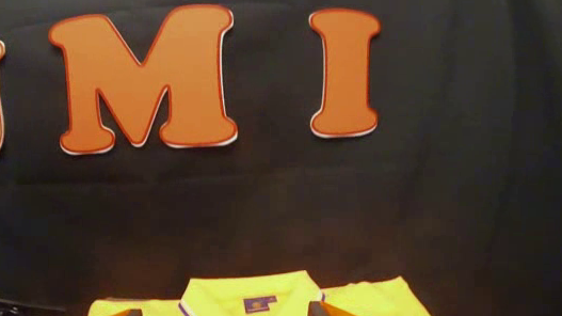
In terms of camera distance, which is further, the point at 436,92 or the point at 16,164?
the point at 436,92

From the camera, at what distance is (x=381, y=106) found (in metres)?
0.80

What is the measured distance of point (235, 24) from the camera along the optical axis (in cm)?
67.5

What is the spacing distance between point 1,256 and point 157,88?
661mm

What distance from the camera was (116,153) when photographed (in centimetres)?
66.8

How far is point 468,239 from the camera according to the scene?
0.99 meters

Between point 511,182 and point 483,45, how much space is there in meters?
0.49

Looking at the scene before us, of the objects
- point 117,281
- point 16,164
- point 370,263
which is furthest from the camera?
point 370,263

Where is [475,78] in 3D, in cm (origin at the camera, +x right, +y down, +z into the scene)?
(57.5, -26.1, 85.8)

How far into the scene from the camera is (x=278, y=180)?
781 millimetres

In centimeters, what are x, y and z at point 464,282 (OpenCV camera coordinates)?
(69.3, 50.5, 104.6)

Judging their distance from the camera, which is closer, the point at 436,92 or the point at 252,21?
the point at 252,21

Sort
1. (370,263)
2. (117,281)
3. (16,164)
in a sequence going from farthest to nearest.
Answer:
(370,263) > (117,281) > (16,164)

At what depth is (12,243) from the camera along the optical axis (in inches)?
25.21

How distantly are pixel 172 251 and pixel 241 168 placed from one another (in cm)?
28.1

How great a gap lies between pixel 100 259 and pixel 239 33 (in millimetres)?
681

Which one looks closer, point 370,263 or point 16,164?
point 16,164

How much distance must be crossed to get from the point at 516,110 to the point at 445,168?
0.36 meters

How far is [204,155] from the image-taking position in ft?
2.37

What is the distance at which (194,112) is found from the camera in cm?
69.2

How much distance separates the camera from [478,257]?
1034 mm

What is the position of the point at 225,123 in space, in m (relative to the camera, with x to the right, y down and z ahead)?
(-0.116, -0.084, 0.716)

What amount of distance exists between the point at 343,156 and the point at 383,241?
31.3 cm
